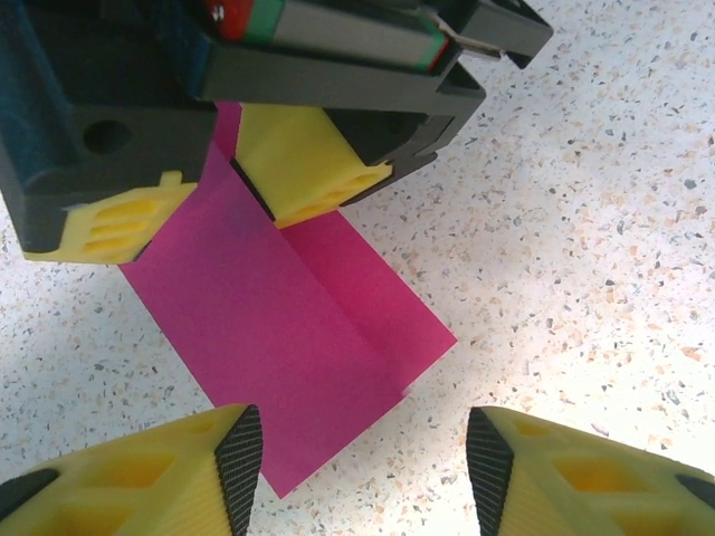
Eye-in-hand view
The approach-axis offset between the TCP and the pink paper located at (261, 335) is 8.3 centimeters.
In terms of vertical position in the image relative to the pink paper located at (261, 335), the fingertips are further down.
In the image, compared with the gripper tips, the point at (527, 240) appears higher.
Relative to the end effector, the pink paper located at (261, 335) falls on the left.
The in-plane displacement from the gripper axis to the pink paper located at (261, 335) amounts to 4.3 centimeters left and 3.7 centimeters down.
